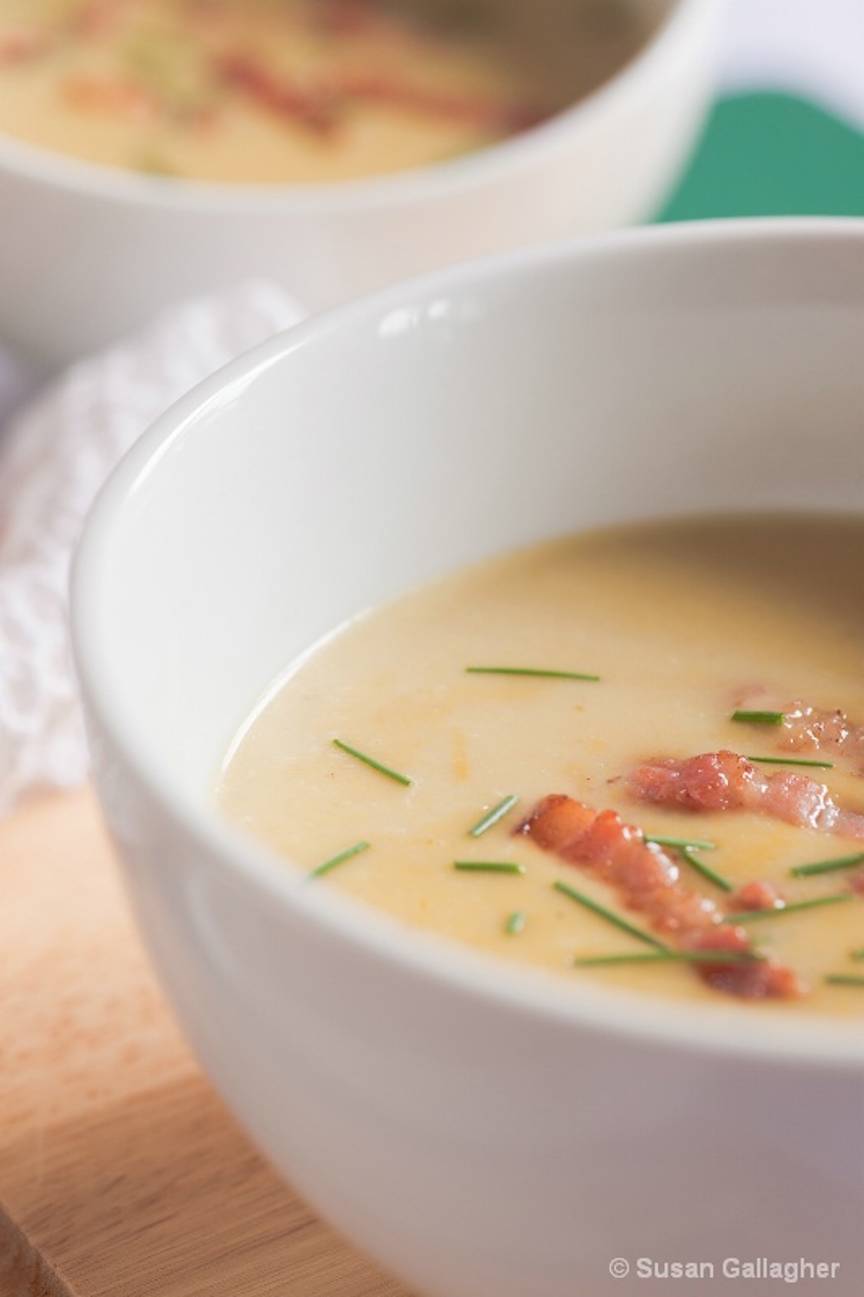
Looking at this photo, what's the depth of the green chive garnish at column 668, row 957?
11.7 inches
Say the depth of the point at column 603, row 743.
13.5 inches
Where along the depth axis is the crispy bacon piece at column 655, row 894, counting from the camera?
12.3 inches
What is the true 3D distance from the green chive garnish at column 668, row 957 to the crispy bacon piece at column 655, row 894?
0.6 inches
Give the 3D distance separating the point at column 641, row 920 and the point at column 102, row 945.
3.9 inches
